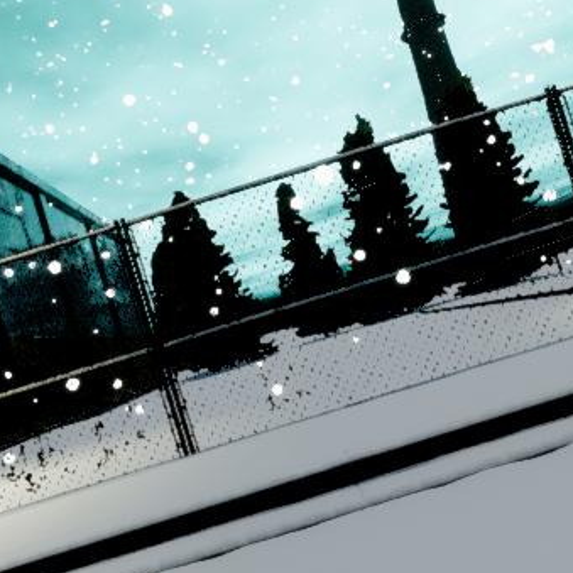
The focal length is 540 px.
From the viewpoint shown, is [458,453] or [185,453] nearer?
[458,453]

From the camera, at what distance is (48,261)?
36.0m

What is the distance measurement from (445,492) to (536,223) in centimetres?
3081

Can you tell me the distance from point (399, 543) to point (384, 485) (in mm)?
849

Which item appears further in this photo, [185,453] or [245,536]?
[185,453]

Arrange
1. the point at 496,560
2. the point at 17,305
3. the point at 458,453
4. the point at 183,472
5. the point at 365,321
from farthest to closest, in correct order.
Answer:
the point at 365,321 → the point at 17,305 → the point at 183,472 → the point at 458,453 → the point at 496,560

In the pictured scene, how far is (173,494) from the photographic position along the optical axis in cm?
472

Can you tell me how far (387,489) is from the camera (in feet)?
12.3

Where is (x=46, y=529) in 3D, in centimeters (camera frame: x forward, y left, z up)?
(480, 220, -225)

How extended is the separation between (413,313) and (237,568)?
104ft

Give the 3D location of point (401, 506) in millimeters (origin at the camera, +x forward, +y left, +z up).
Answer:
(3553, -777, -1494)

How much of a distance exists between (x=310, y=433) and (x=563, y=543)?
3.26m

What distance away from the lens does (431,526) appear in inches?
122

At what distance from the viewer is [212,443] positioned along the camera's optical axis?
6809 mm

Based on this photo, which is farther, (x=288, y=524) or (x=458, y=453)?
(x=458, y=453)

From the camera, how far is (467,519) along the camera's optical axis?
3.07 m

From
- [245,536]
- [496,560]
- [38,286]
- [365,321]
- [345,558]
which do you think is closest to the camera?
[496,560]

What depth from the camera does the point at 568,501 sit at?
2948 mm

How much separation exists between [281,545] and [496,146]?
105 ft

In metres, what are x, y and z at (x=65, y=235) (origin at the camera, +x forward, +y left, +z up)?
(40.95, 16.65, 3.64)

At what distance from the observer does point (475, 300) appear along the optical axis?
77.5 ft

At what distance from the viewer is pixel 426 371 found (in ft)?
24.5

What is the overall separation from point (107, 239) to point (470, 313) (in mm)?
42059
